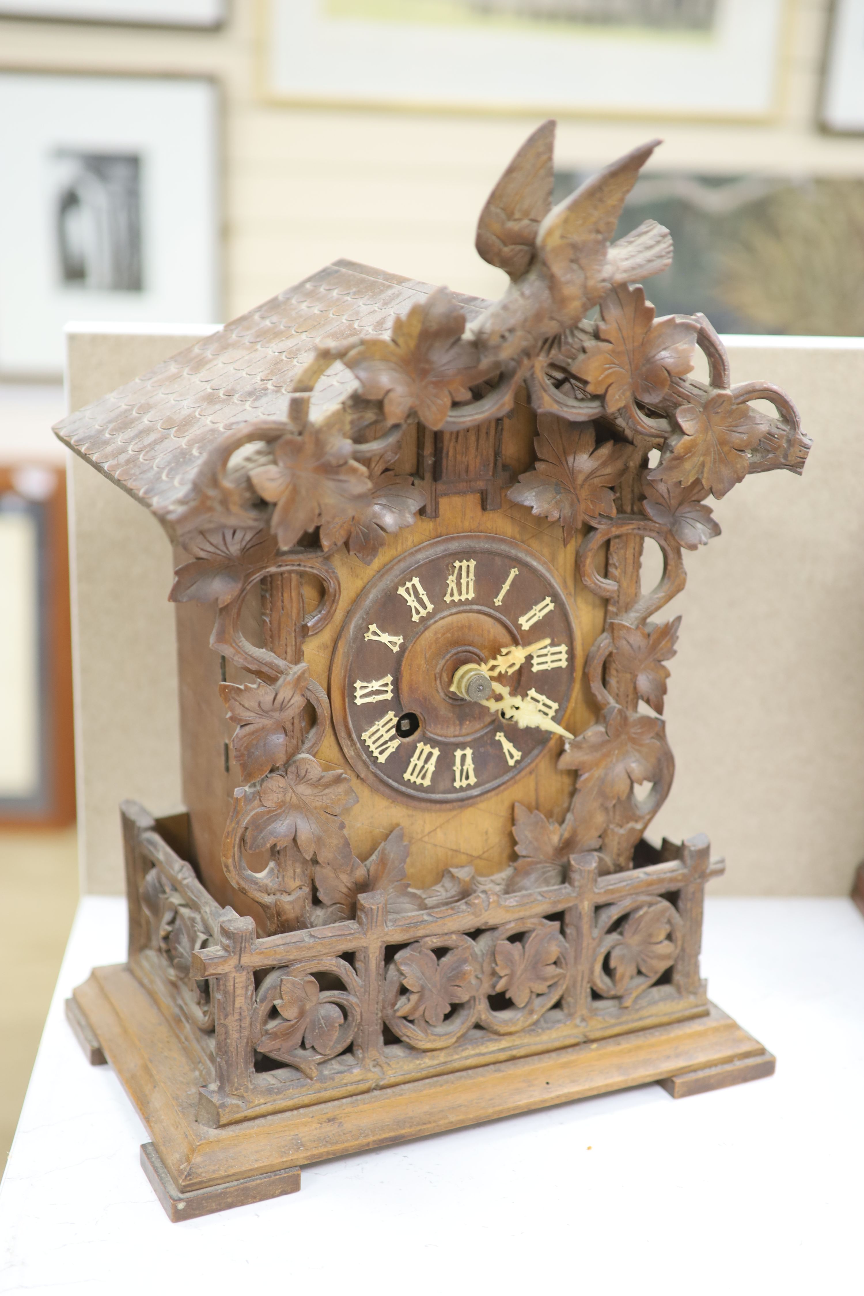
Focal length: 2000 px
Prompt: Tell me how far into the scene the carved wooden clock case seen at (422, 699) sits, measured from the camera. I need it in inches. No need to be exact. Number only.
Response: 31

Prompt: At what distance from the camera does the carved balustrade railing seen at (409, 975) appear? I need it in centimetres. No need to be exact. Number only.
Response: 81

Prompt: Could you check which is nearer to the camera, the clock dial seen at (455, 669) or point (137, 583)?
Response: clock dial seen at (455, 669)

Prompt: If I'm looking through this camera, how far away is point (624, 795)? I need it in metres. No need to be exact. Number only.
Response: 0.85

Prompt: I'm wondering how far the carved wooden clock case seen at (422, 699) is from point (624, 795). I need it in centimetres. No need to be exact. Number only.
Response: 11

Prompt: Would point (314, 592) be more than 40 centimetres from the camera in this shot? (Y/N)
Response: Y

